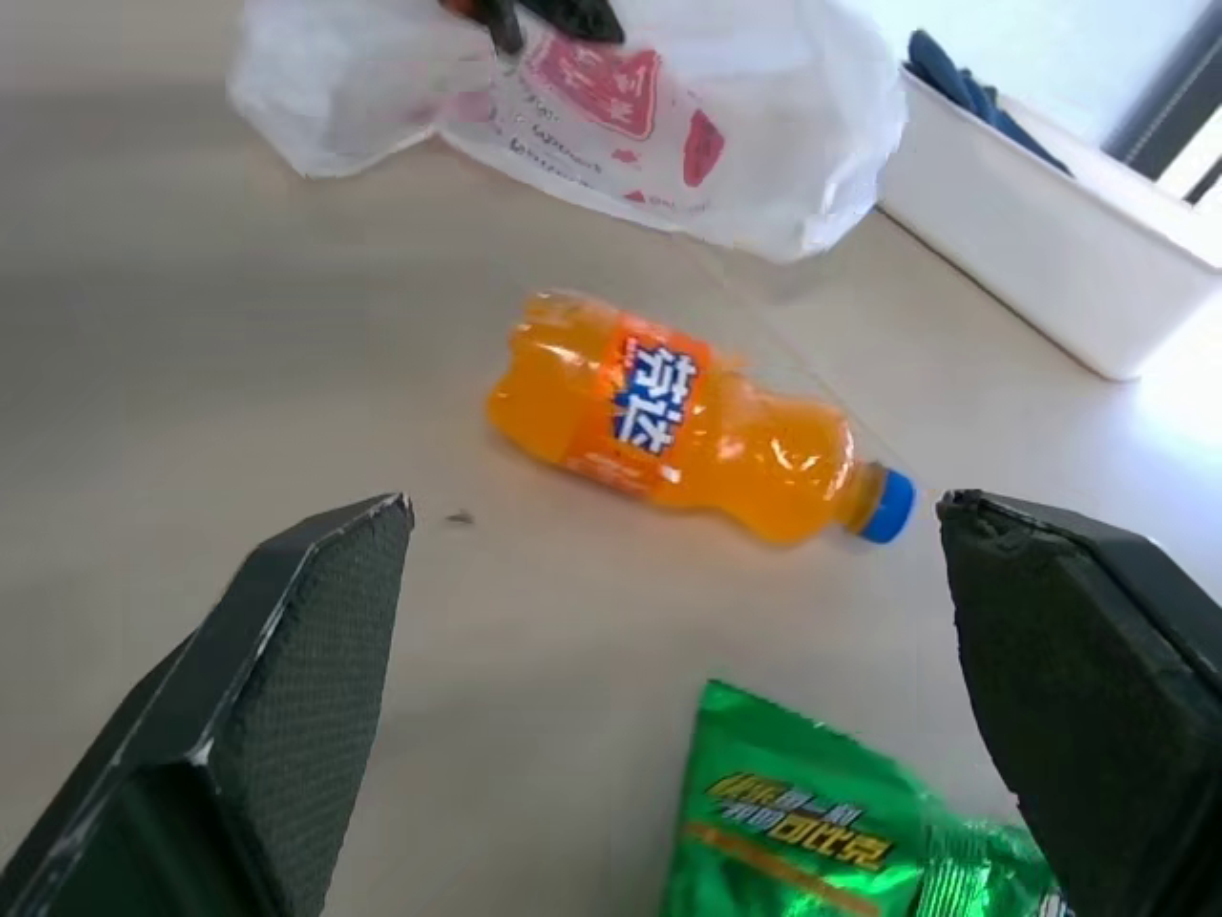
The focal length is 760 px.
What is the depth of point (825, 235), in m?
0.418
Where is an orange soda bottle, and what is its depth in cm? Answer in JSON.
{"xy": [617, 400], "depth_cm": 24.8}
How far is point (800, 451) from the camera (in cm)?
26.0
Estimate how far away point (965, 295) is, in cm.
51.1
